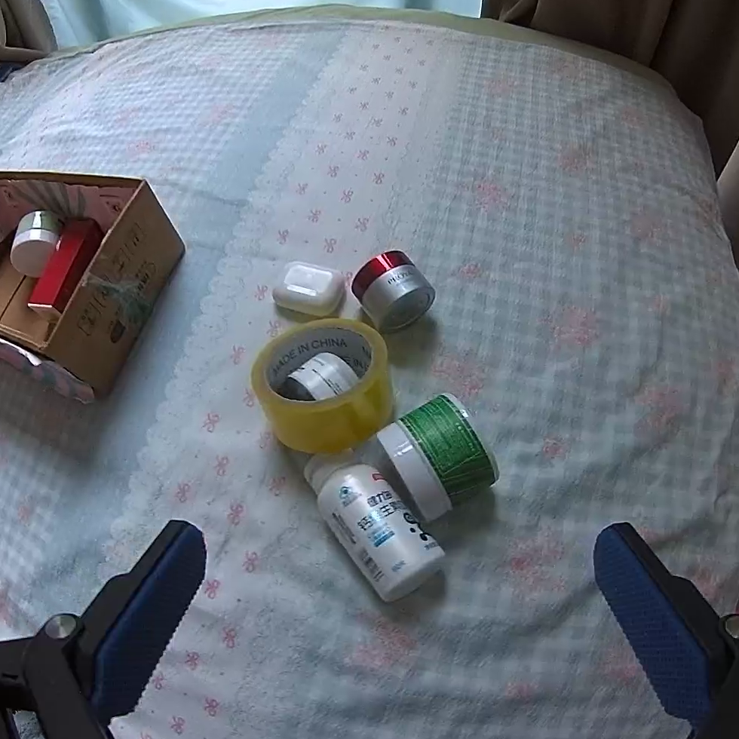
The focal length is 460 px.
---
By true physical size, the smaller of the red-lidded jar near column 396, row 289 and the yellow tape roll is the red-lidded jar.
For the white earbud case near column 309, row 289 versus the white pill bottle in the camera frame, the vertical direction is up.
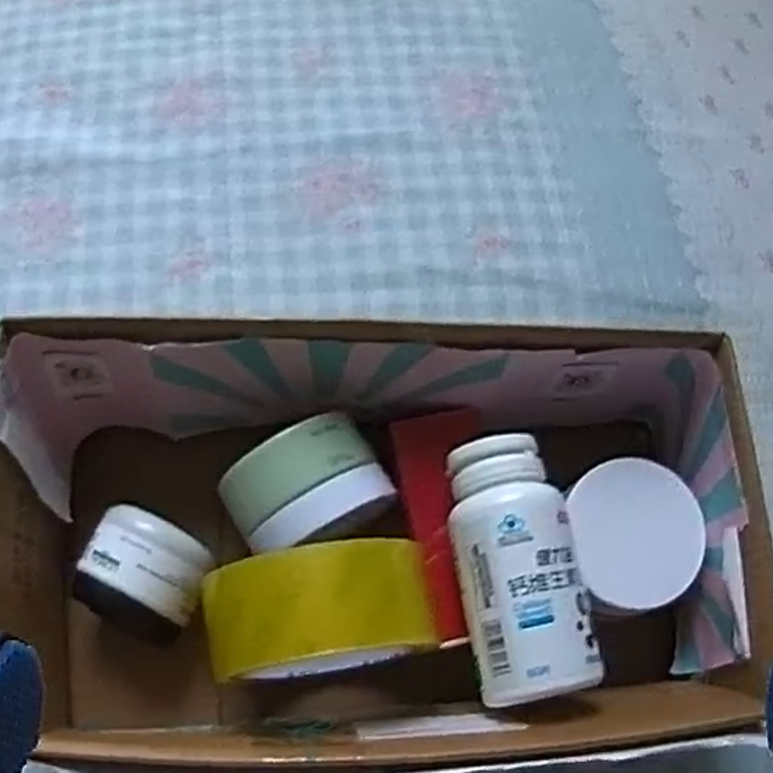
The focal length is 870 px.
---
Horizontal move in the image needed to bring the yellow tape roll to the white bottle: right.
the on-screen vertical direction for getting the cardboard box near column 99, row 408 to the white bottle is down
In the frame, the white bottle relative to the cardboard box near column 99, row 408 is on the right.
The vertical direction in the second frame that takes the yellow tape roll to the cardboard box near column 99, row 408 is up.
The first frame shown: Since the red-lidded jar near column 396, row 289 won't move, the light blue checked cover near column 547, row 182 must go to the left in the image to meet it.
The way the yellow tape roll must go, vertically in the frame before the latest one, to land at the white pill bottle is down.
